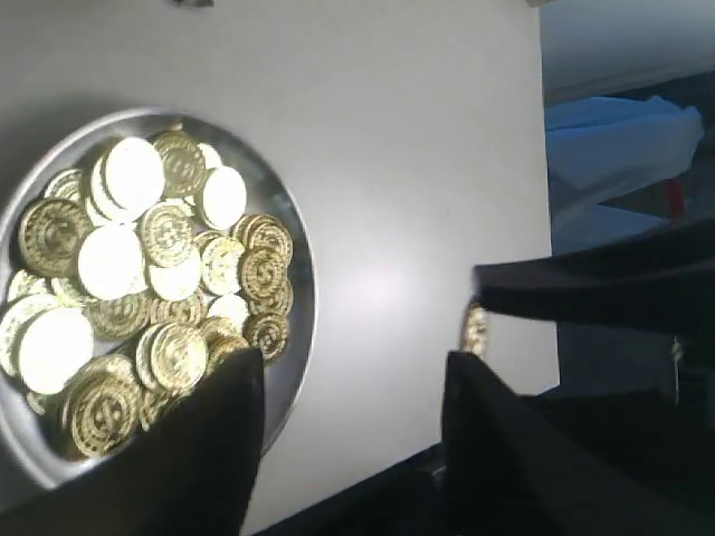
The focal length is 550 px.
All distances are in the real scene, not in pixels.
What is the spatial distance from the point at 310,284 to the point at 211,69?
0.491 ft

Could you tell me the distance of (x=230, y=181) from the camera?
0.328 meters

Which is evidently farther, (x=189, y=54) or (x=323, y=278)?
(x=323, y=278)

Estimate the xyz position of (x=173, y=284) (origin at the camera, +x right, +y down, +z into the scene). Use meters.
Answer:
(-0.097, 0.022, 0.293)

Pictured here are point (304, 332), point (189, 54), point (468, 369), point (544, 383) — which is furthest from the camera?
point (544, 383)

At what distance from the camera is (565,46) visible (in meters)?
1.270

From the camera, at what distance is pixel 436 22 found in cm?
61.1

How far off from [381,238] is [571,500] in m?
0.416

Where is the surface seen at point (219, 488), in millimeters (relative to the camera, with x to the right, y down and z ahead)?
(-21, 39, 87)

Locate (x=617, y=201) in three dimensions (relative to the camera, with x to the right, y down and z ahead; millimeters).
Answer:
(1078, -172, 2283)

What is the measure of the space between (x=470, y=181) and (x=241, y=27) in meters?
0.378

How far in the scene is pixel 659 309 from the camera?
0.161m

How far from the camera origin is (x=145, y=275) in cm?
28.1

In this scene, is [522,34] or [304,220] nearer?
[304,220]

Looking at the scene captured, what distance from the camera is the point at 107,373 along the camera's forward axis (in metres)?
0.257

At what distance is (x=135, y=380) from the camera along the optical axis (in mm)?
268

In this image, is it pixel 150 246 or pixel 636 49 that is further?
pixel 636 49

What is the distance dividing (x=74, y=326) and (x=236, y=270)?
0.102m

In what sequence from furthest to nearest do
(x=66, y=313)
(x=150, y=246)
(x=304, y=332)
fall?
(x=304, y=332) → (x=150, y=246) → (x=66, y=313)

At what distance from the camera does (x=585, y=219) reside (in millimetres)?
2269

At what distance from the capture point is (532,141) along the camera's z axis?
88.5 cm

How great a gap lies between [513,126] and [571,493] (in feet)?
2.623

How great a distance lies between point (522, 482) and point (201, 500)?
4.4 cm
